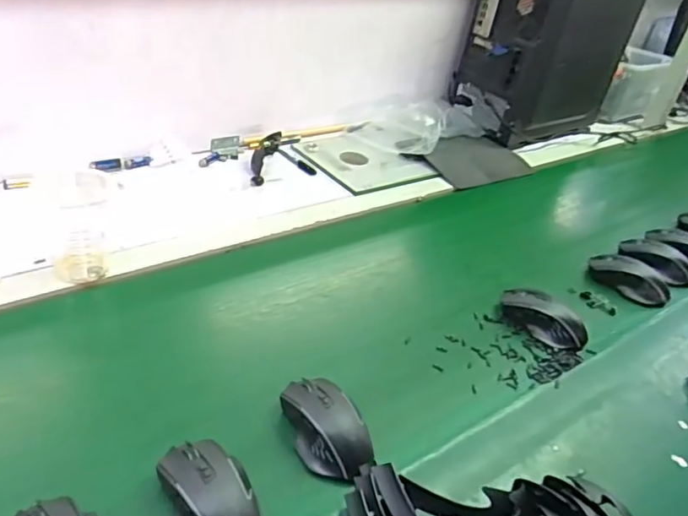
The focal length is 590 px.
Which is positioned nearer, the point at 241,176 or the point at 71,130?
the point at 71,130

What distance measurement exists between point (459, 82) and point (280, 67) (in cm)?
44.9

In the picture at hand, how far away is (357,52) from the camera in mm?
1211

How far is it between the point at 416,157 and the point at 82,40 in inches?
25.13

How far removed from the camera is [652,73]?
1.53 m

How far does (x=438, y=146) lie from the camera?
1.21 m

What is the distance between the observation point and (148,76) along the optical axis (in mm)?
916

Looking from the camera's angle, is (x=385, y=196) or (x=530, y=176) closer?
(x=385, y=196)

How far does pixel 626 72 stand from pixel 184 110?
1153mm

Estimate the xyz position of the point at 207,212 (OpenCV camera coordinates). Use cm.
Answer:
(-21.6, -7.2, 90.1)

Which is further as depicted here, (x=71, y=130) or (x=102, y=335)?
(x=71, y=130)

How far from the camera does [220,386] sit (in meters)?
0.78

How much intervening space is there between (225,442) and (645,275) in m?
0.66

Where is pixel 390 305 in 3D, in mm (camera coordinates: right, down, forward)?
(61, 63, 797)

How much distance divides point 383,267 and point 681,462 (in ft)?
1.37

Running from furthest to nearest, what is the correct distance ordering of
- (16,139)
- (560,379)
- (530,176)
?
(530,176)
(16,139)
(560,379)

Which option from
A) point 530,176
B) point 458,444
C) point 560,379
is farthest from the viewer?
point 530,176

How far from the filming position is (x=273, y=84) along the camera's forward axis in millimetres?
1103

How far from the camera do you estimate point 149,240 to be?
80.9 centimetres

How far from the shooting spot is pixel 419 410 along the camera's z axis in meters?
0.66

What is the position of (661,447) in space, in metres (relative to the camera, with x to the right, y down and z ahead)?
(0.347, 0.207, 0.676)

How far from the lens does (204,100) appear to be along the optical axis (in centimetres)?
101.7

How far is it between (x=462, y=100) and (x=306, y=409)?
38.44 inches
